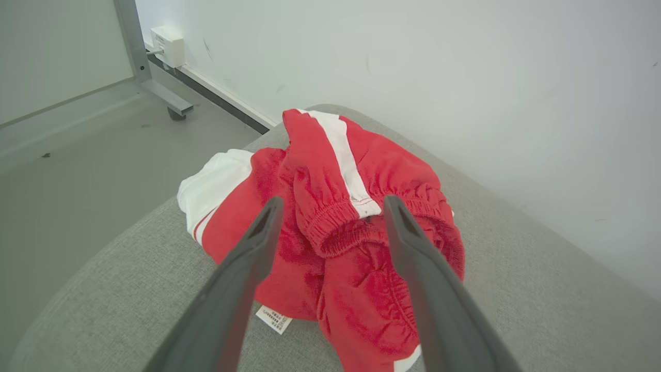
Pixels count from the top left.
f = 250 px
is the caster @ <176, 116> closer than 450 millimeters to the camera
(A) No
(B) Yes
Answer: A
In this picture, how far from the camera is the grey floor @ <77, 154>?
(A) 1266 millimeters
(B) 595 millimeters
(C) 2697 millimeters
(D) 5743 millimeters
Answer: B
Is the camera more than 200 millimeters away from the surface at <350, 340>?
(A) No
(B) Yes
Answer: A
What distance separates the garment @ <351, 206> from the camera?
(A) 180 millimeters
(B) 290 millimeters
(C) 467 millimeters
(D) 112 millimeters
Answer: A
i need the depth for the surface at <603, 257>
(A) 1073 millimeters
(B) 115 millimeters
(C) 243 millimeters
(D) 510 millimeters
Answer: D
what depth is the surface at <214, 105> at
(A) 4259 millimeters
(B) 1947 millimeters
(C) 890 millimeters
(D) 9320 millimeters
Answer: C
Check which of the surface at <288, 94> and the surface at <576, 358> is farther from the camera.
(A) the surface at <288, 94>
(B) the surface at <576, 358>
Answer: A
